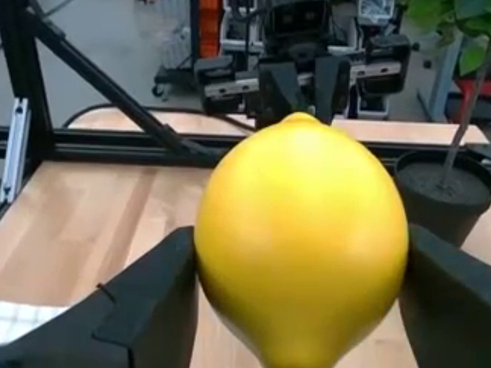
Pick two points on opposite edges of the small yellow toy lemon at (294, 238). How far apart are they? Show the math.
True span ≈ 4.1 cm
Endpoints: (219, 164), (377, 321)
Apparent span = √((377 - 219)² + (321 - 164)²) = 223 px
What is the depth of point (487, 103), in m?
2.831
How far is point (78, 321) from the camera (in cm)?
6.3
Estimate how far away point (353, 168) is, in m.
0.089
